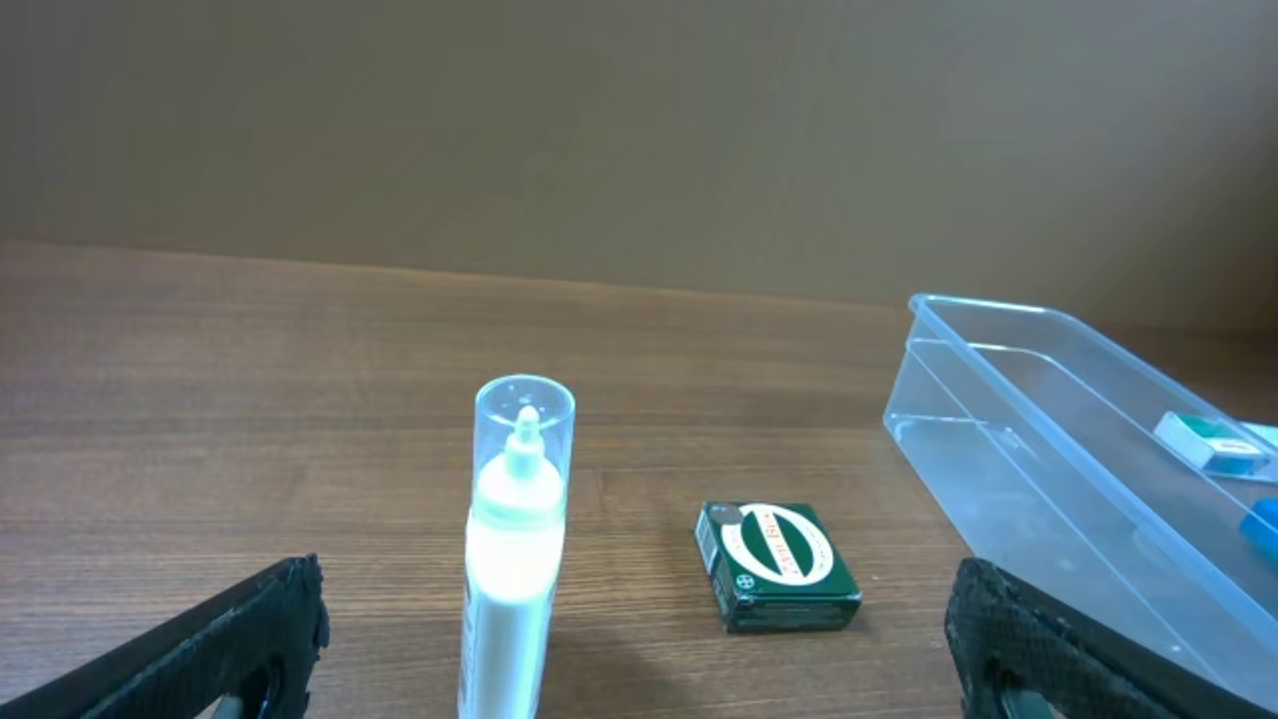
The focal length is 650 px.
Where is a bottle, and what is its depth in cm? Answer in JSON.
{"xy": [516, 590], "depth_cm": 18.0}
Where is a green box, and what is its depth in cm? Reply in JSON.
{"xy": [783, 582], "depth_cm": 30.0}
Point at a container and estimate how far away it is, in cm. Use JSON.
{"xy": [1027, 406], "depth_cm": 33.0}
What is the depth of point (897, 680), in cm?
29.5
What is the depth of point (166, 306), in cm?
46.8
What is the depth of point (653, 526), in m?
0.356
